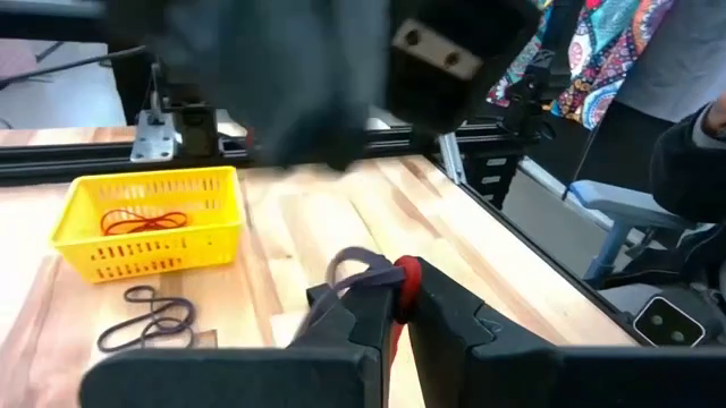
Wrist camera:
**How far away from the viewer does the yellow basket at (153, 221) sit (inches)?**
15.7 inches or so.

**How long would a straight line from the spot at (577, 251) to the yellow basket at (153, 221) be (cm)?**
That's roughly 200.0 centimetres.

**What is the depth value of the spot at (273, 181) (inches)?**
Roughly 20.3 inches.

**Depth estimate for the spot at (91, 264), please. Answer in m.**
It's 0.309 metres away.

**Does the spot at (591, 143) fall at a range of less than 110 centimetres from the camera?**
No.

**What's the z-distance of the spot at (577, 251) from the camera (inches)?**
Around 74.1 inches.

